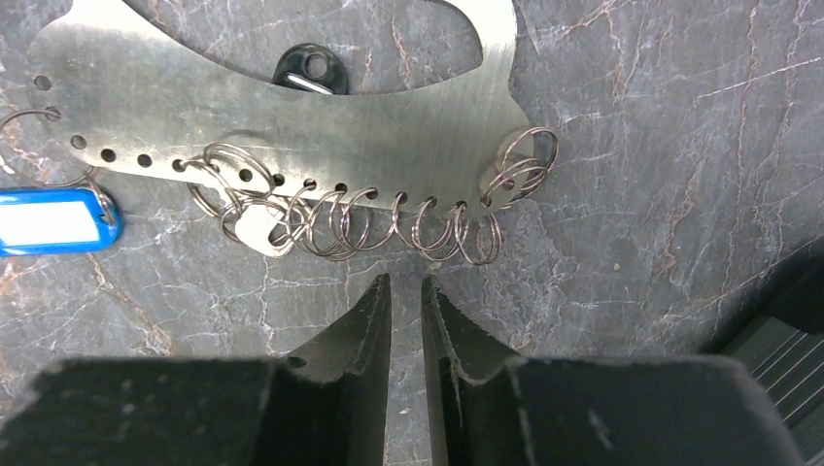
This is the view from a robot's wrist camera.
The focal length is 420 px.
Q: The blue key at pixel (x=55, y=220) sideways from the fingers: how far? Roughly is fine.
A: 11 centimetres to the left
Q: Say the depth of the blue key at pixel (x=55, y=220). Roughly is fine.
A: 13 centimetres
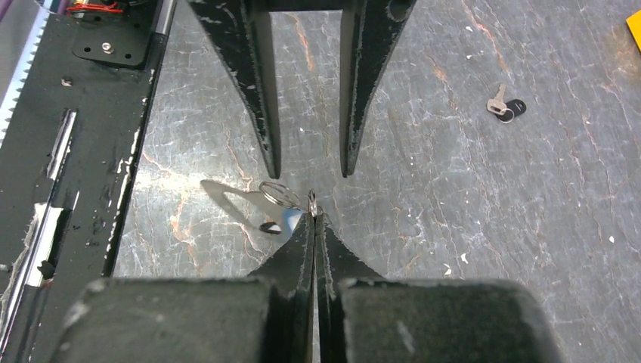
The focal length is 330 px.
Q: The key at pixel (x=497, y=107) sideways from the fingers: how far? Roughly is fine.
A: 23 centimetres to the right
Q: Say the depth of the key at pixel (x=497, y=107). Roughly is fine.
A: 42 centimetres
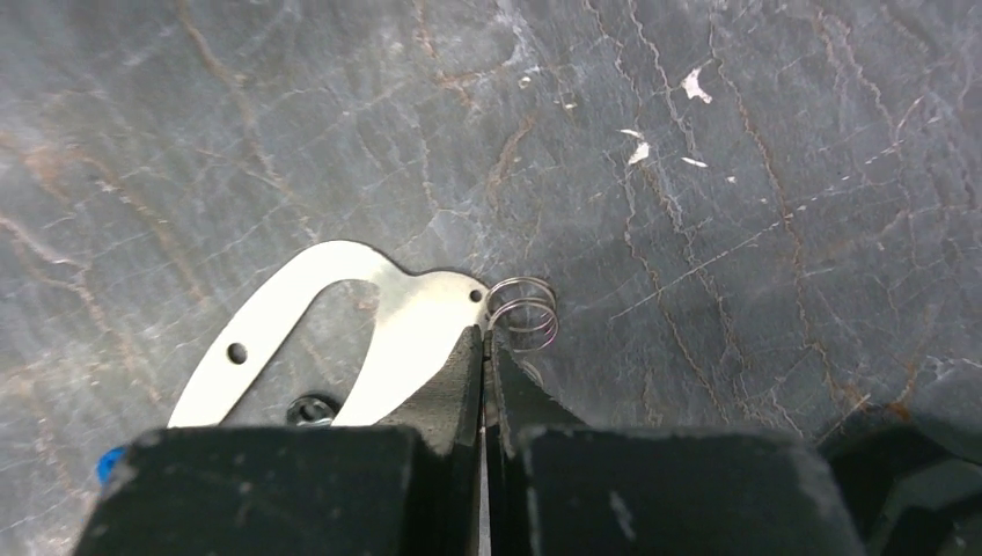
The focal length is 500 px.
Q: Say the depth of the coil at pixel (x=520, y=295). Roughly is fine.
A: 17 centimetres
